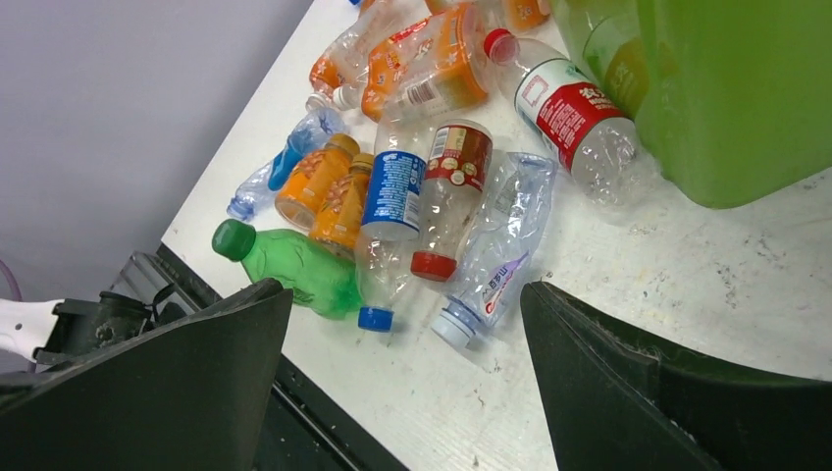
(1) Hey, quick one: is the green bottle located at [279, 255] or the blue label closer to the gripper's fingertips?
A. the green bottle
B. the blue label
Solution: A.
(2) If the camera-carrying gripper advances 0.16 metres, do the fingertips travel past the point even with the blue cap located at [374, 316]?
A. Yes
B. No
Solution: A.
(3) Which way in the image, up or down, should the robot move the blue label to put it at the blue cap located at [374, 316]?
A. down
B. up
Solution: A.
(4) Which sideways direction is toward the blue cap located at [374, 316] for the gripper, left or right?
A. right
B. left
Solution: B.
